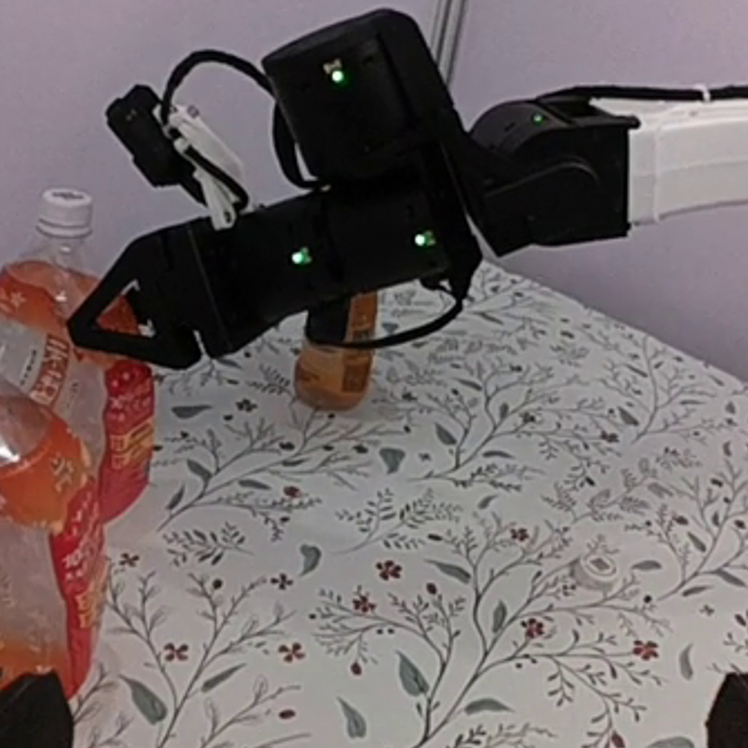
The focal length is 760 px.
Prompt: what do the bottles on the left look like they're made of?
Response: clear plastic

Prompt: Identify whether the loose white cap at (590, 577) is left or right of the gripper in the image.
Response: right

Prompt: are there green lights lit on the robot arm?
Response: yes, several

Prompt: How far forward, along the gripper's axis, is the loose white cap at (590, 577) from the tips of the jaws? Give it in cm.
Response: 29.6 centimetres

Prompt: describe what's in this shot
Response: A black robot arm with a gripper reaches over a table with a floral cloth, with two orange-and-red labelled bottles on the left, a small orange bottle behind the arm and a white cap lying on the cloth.

